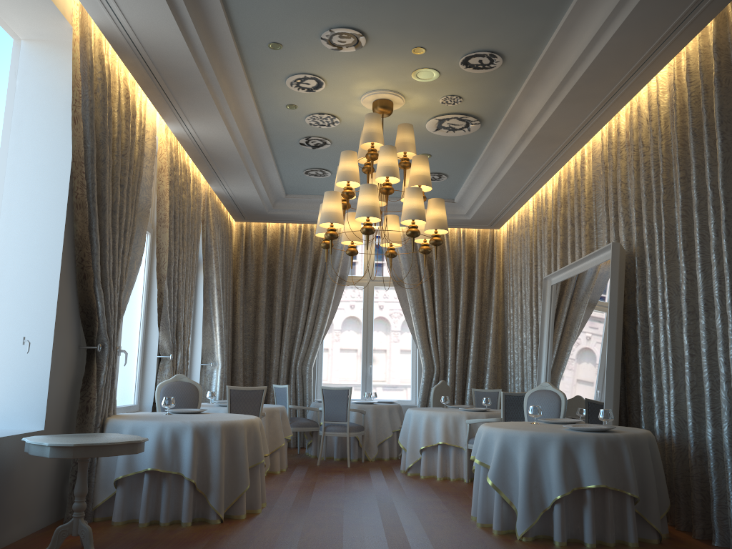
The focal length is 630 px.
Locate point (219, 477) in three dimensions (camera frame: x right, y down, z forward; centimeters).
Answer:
(-123, 171, 534)

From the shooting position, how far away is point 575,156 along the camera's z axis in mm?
8228

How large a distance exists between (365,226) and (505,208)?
16.0 ft

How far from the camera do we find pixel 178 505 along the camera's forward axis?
529 cm

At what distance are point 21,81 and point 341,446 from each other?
6545 mm

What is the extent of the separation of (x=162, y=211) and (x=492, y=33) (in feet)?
14.1

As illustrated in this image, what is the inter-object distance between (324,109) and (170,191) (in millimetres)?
2168

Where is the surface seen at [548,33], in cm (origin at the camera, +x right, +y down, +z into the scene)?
(164, -217, 571)

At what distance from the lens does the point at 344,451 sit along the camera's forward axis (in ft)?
31.9

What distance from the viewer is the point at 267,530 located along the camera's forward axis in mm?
5076

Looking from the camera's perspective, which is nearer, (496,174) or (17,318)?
(17,318)

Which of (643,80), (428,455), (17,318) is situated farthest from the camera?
(428,455)

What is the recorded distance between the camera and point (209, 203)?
32.7 ft

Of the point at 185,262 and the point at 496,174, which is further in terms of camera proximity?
the point at 496,174

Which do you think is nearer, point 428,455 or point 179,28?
point 179,28

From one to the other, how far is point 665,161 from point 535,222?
4073mm

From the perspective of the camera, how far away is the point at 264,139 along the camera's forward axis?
8.26 metres

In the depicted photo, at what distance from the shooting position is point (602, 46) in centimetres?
544

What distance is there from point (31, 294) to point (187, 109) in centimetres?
271

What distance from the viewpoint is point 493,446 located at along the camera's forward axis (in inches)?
212

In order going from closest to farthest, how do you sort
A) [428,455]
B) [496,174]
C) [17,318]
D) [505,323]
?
[17,318]
[428,455]
[496,174]
[505,323]

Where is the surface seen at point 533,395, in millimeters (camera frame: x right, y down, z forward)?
(1819, 1314, 6877)

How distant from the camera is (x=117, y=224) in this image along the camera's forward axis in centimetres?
589
